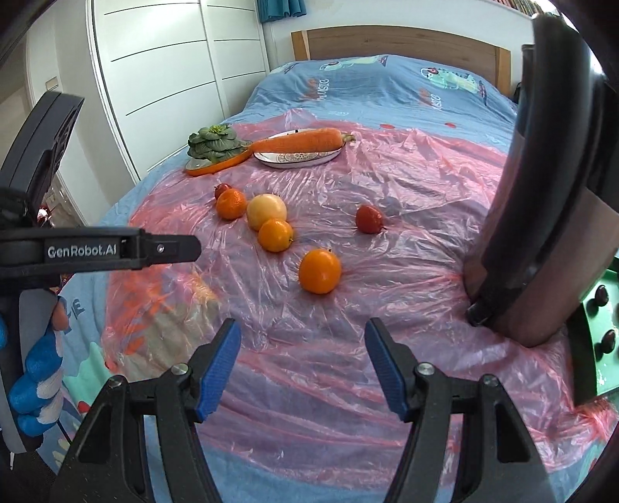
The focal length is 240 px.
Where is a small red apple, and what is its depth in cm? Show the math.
Position in the image: (368, 219)
Opposite edges: (369, 205), (369, 233)
Apparent size = 233 - 205 = 28 px
Real size: about 3.1 cm
Depth = focal length * real size / apparent size = 240 * 3.1 / 28 = 26.6 cm
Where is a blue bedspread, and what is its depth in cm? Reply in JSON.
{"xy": [377, 91], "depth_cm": 80.9}
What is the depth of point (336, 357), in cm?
17.1
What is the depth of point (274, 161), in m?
0.42
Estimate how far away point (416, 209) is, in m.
0.26
